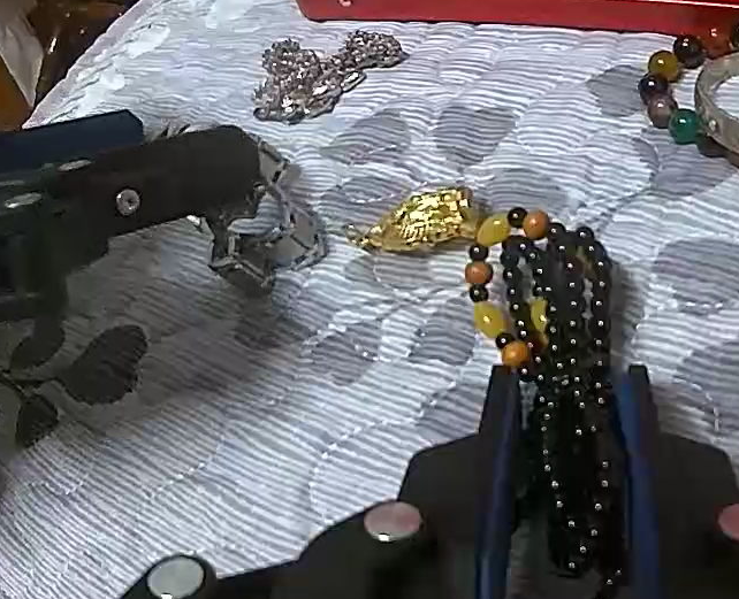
distance from camera to point [400, 328]? [cm]
Close to 15 cm.
distance from camera to point [248, 314]? [cm]
Close to 17 cm.
distance from camera to point [51, 144]? [cm]
Close to 21 cm.
distance from camera to point [500, 452]? [cm]
Close to 10 cm.
distance from camera to point [672, 324]? [cm]
Close to 13 cm.
distance from camera to point [676, 565]? [cm]
Close to 7 cm.
What's the depth of point [257, 30] in this frame? [cm]
I'd say 26 cm.
